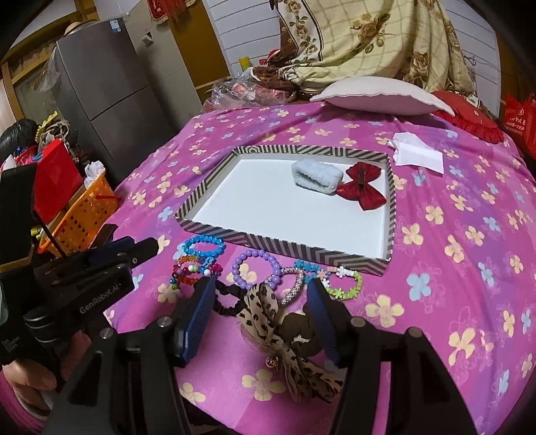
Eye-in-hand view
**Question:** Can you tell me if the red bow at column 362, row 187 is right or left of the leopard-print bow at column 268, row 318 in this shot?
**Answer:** right

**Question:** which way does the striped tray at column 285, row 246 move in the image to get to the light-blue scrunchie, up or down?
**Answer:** up

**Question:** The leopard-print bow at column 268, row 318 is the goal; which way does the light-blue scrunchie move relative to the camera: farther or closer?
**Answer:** closer

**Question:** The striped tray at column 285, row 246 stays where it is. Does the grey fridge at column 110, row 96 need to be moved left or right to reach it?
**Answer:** right

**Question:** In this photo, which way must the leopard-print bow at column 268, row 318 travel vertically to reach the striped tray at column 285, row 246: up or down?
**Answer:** up

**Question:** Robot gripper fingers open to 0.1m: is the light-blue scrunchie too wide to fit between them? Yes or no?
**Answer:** no

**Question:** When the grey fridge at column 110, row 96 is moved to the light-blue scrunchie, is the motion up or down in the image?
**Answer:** down

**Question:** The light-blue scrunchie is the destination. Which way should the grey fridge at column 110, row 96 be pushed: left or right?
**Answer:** right

